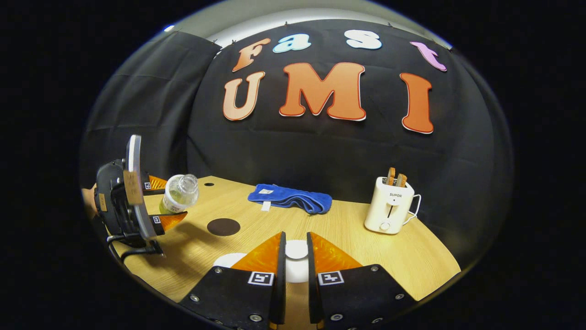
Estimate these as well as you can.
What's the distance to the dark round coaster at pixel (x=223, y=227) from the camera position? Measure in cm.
34.8 centimetres

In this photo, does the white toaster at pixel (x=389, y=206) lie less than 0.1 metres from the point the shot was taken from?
No

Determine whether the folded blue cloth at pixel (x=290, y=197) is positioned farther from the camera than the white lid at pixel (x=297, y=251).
Yes

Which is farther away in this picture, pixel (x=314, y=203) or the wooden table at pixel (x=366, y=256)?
Pixel (x=314, y=203)

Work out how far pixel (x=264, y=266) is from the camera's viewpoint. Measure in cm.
8.0 centimetres

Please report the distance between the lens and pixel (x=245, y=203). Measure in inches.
20.5 inches

